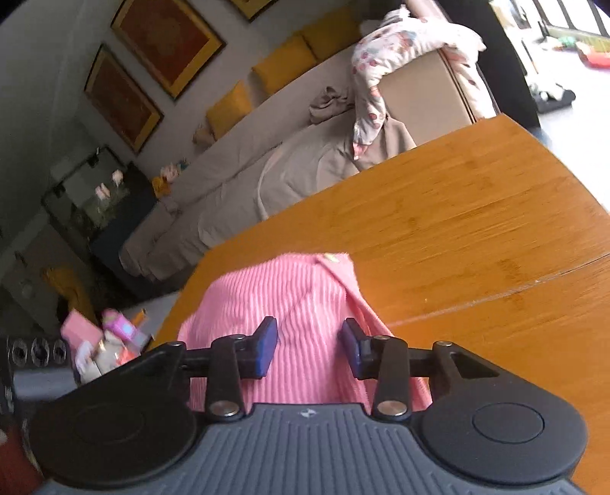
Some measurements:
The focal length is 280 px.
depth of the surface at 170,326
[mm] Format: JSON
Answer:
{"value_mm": 417}
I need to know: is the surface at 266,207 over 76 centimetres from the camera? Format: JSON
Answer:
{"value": true}
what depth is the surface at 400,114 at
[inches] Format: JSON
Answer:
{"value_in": 28.0}
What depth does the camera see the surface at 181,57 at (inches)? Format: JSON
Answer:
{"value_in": 60.2}
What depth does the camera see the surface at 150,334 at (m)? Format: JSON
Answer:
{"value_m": 0.811}
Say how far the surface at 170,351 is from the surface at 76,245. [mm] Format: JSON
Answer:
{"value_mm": 3385}
